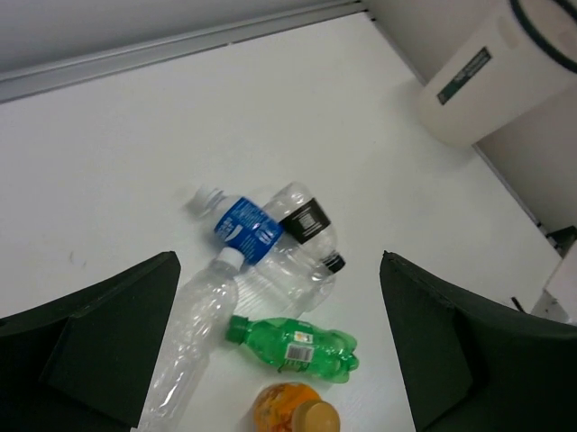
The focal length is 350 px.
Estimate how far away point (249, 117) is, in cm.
56.6
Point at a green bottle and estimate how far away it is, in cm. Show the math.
Position in the image: (289, 344)
Endpoints: (226, 332), (358, 360)
Apparent size = √((358 - 226)² + (360 - 332)²) = 135 px
Real size ≈ 16.2 cm
Distance from the camera = focal length × real size / apparent size = 350 × 16.2 / 135 = 42.0 cm
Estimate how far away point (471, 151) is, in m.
0.76
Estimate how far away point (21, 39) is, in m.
0.46
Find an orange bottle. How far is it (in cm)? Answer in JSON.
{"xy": [289, 407], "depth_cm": 34.6}
